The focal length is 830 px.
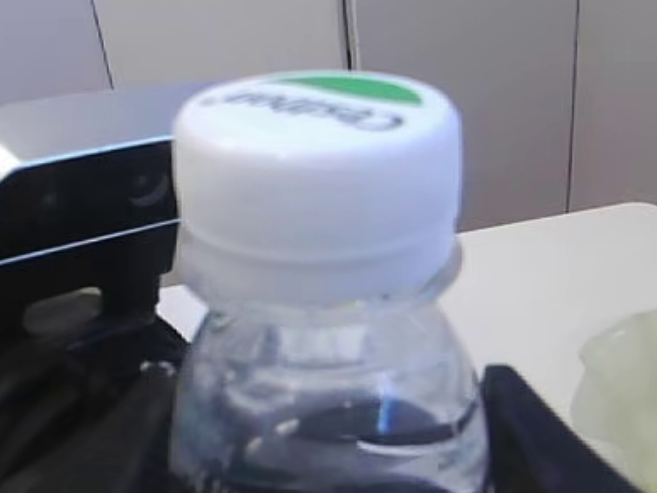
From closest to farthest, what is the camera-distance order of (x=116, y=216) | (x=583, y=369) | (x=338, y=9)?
(x=116, y=216)
(x=583, y=369)
(x=338, y=9)

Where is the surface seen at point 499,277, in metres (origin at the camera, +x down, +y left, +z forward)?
(0.029, -0.158, 0.767)

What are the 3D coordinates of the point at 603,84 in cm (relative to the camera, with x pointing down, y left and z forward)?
(-27.9, -47.2, 142.3)

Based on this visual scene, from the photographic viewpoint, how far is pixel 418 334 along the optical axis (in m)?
0.099

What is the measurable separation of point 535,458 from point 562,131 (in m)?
1.448

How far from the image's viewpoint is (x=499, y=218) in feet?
5.017

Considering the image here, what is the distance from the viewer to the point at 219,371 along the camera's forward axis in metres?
0.101

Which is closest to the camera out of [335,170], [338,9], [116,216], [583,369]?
[335,170]

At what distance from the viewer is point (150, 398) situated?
0.105 m

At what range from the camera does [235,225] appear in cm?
8.8

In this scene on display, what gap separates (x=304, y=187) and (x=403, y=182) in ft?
0.034

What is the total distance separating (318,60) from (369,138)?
1206 mm

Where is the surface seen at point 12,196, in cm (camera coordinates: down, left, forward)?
(-1.0, 6.3, 16.6)

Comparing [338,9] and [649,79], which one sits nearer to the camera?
[338,9]

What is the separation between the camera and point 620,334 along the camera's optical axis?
1.956 feet

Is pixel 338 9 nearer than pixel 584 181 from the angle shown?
Yes

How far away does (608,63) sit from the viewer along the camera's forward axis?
1.403 m

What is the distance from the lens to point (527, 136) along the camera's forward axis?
4.774 ft

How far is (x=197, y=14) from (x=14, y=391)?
3.504ft

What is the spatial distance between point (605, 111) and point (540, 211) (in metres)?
0.215

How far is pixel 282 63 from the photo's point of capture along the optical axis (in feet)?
4.110

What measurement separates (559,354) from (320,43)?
2.393 feet

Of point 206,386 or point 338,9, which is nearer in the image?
point 206,386
